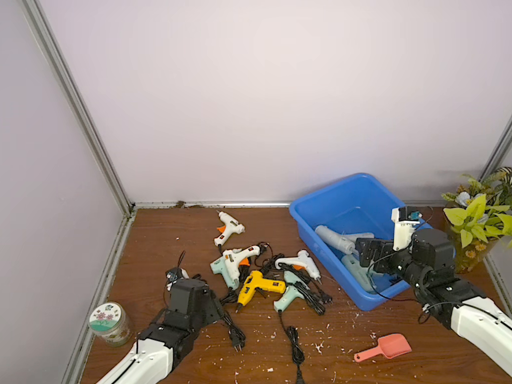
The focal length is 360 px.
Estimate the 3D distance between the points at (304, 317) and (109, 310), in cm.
50.1
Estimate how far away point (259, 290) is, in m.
1.010
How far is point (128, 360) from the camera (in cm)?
55.1
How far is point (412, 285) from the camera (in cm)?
68.8
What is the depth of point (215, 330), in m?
0.946
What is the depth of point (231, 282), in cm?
101.2
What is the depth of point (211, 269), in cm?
105.8
